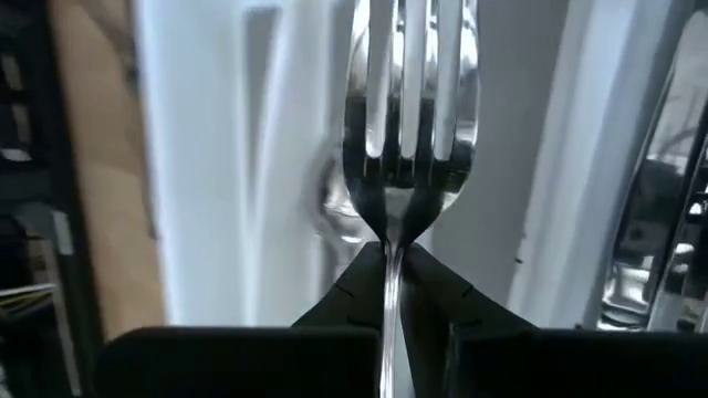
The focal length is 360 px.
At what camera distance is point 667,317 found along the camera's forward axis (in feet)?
0.328

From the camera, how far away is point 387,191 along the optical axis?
3.85 inches

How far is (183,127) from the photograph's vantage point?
0.182 metres

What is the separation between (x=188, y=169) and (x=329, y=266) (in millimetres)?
91

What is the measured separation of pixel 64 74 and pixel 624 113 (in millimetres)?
458

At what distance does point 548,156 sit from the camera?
4.25 inches

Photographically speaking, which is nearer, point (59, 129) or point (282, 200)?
point (282, 200)

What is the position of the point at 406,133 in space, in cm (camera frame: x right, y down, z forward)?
(1.3, -1.9, 9.5)

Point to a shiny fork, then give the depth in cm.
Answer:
(409, 111), 9.5 cm

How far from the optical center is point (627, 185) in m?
0.099

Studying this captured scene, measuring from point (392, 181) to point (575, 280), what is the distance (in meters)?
0.061

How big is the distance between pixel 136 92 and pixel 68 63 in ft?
0.489

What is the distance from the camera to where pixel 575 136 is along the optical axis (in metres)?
0.099

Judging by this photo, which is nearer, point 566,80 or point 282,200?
point 566,80

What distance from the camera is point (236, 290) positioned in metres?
0.226

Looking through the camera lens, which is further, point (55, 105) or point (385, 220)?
point (55, 105)

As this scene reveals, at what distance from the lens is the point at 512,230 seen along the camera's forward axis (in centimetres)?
11.7

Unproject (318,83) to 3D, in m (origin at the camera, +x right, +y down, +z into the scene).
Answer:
(-0.017, -0.053, 0.157)
